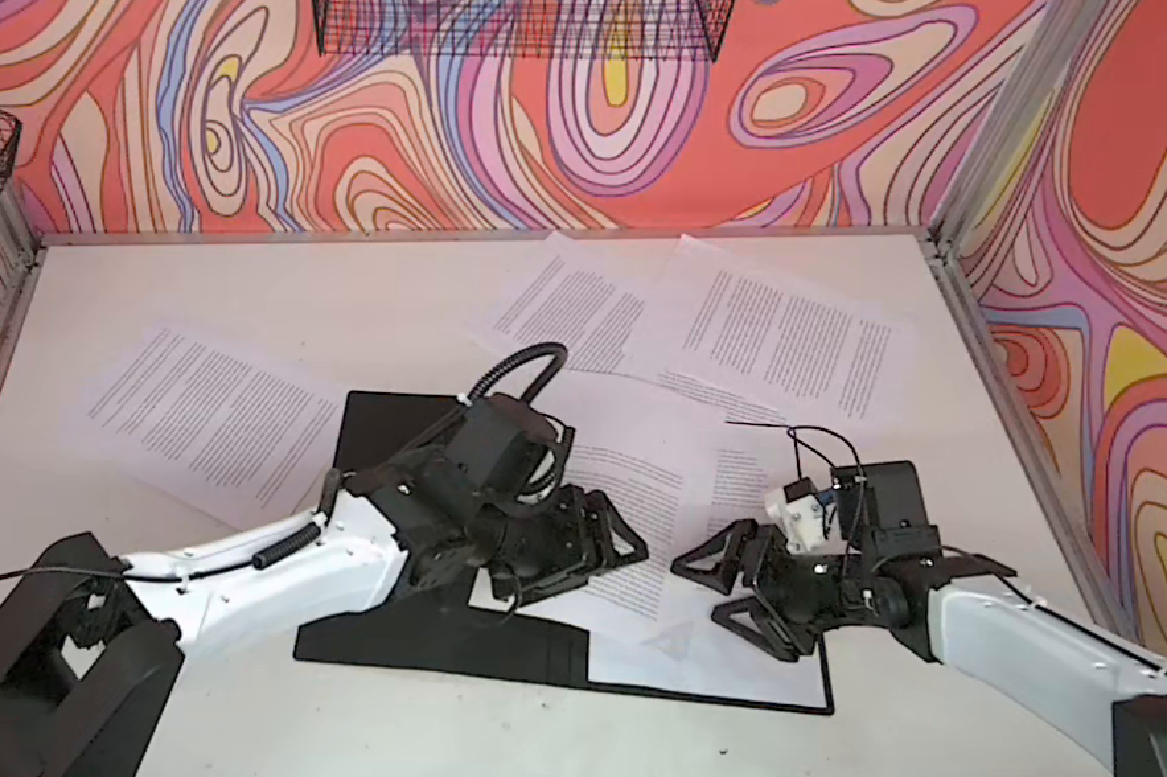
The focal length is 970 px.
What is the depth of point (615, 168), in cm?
121.6
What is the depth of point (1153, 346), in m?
0.919
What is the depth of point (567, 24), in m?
1.062
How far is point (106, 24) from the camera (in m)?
1.047
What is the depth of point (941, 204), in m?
1.260
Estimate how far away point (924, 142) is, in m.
1.193
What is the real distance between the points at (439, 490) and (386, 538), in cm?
8.9
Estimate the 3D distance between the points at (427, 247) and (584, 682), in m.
0.592
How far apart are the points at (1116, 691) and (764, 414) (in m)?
0.580
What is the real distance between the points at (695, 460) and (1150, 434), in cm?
42.9
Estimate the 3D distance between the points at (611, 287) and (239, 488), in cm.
50.7
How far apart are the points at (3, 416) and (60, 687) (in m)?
0.664
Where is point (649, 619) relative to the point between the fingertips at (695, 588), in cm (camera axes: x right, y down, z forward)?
-4.1, 3.0, 0.8
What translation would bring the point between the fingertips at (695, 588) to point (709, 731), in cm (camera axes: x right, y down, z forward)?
0.2, 11.6, -3.6
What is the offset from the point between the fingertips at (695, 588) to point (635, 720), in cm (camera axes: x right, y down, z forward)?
-6.1, 11.1, -2.8
